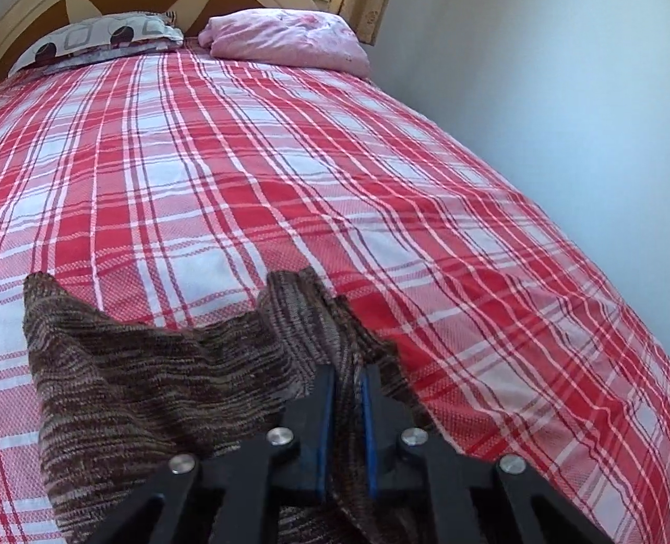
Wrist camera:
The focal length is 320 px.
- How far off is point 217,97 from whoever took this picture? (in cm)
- Approximately 47.9 centimeters.
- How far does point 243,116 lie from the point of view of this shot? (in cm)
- Approximately 43.6 centimeters.
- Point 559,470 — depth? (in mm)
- Approximately 162 millimeters.
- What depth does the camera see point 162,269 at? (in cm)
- Approximately 20.6 centimeters.
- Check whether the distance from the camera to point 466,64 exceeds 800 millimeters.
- Yep.
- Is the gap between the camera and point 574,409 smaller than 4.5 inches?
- Nope.
